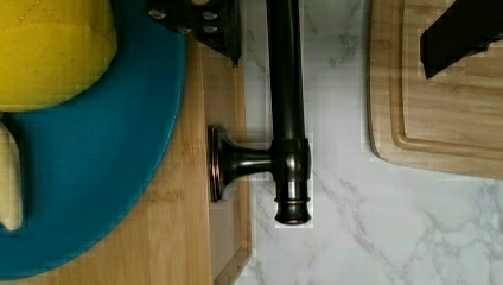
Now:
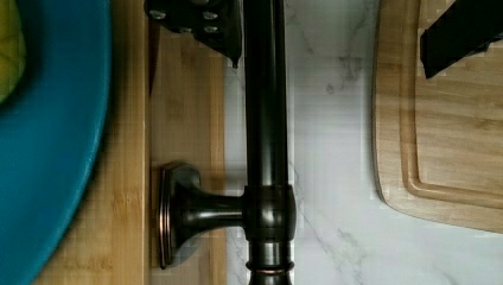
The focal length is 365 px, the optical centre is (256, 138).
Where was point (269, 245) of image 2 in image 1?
[292, 183]
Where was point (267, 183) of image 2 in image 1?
[289, 136]
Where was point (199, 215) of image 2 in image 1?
[240, 163]
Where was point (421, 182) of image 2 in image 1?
[407, 137]
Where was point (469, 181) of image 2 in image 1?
[444, 134]
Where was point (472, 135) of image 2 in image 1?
[447, 98]
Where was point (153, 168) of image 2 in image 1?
[207, 125]
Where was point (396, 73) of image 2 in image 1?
[387, 48]
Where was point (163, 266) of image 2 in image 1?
[215, 200]
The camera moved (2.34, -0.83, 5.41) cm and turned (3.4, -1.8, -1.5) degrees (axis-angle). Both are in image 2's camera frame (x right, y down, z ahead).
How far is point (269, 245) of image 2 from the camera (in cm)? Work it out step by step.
Same point in image 1: (292, 183)
Lens distortion: small
Without the rotation = (292, 183) rotated by (-3.4, 1.8, 1.5) degrees = (303, 206)
Parallax in y = 206 − 245 = -39 px
Pixels from centre = 206 − 138 = 68 px
Depth = (focal length × move down − pixels from centre × move ahead) ÷ parallax = (365 × (-0.83) − 68 × 5.41) ÷ (-39) = (-302.95 − 367.88) ÷ (-39) = -670.83 ÷ (-39) = 17.2 cm
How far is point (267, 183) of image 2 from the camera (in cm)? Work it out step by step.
Same point in image 1: (289, 136)
Lens distortion: small
Without the rotation = (289, 136) rotated by (-3.4, 1.8, 1.5) degrees = (300, 159)
Parallax in x = 300 − 267 = 33 px
Pixels from centre = 300 − 256 = 44 px
Depth = (focal length × move right − pixels from centre × move ahead) ÷ parallax = (365 × 2.34 − 44 × 5.41) ÷ 33 = (854.1 − 238.04) ÷ 33 = 616.06 ÷ 33 = 18.7 cm
